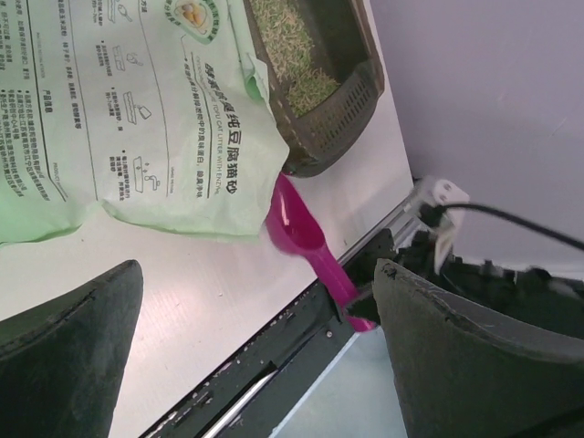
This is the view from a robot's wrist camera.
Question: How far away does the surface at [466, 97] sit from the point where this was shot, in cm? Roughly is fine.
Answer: 75 cm

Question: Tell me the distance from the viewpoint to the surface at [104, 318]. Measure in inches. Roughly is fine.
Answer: 4 in

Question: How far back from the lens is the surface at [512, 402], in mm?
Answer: 70 mm

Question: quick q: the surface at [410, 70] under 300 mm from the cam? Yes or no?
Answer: no

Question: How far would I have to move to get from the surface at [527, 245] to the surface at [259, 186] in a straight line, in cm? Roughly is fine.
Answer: 68 cm

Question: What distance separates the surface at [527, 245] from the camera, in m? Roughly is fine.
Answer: 0.80 m

